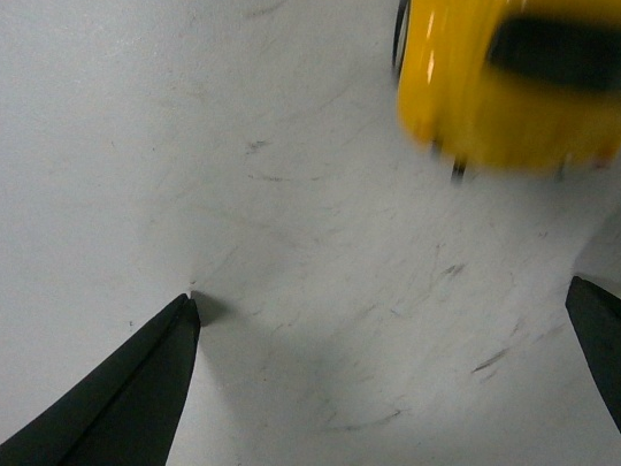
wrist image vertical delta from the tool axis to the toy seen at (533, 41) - up by 5.7 cm
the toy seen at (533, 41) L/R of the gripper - right
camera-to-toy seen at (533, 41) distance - 5.9 cm
